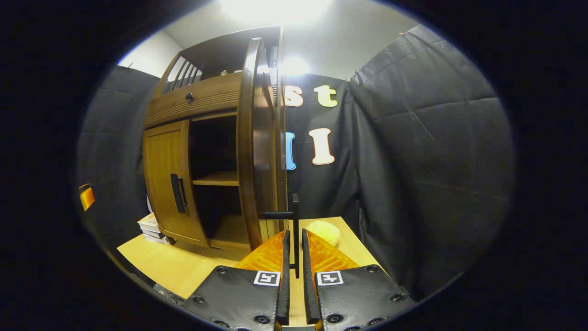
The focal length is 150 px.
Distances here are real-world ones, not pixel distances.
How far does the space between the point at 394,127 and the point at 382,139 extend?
0.493 feet

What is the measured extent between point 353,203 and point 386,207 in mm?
333

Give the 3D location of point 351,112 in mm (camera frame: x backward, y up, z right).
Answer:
(-1105, 544, 476)

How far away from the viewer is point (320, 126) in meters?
1.122

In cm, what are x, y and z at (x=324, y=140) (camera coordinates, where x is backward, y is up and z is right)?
(-111.9, 25.4, 23.1)

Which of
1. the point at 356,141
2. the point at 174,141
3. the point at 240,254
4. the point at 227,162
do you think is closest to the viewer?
the point at 174,141

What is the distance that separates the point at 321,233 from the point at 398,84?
933 mm

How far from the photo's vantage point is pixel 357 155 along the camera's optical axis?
1.063 m

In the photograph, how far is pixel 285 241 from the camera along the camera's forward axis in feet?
0.378

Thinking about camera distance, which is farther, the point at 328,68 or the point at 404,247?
the point at 328,68

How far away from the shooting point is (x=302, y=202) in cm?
112.4

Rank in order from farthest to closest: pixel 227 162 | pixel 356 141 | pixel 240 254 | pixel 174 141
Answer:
pixel 356 141, pixel 227 162, pixel 240 254, pixel 174 141

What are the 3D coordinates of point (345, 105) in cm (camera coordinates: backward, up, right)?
(-113.3, 63.2, 44.4)

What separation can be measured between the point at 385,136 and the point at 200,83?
37.60 inches

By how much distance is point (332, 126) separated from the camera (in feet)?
3.669

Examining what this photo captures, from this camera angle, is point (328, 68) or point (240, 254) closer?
point (240, 254)

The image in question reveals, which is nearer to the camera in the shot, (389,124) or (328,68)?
(389,124)

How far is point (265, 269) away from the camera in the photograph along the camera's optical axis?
0.232ft

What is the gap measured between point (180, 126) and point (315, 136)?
0.943 m

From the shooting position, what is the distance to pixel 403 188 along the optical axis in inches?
25.00

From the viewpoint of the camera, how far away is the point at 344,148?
1117mm

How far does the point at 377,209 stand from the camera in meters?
0.844

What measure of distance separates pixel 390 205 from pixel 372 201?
15.0 cm
